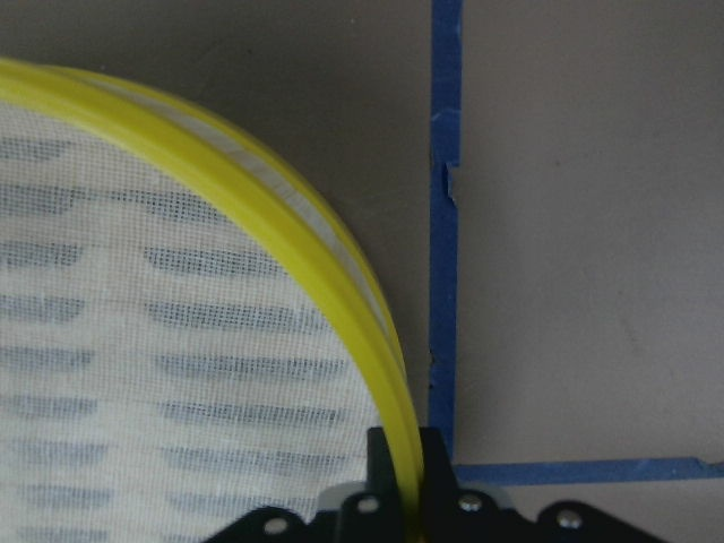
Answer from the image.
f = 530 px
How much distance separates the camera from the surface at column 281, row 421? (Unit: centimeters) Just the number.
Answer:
16.0
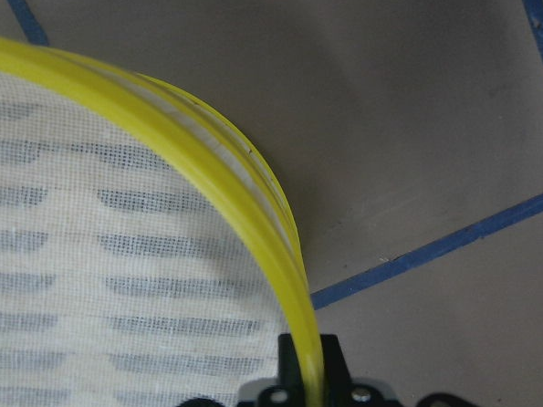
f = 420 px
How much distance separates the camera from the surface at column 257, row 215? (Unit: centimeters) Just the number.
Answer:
11.5
